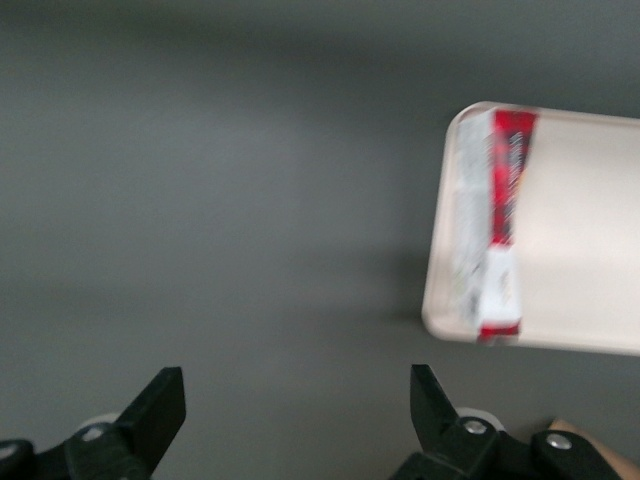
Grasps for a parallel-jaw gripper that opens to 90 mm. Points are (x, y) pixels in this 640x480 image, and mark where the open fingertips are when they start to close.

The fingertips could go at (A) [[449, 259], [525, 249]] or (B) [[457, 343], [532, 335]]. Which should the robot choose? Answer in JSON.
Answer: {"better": "A", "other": "slips"}

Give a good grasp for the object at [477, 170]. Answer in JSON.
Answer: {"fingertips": [[449, 218], [522, 208]]}

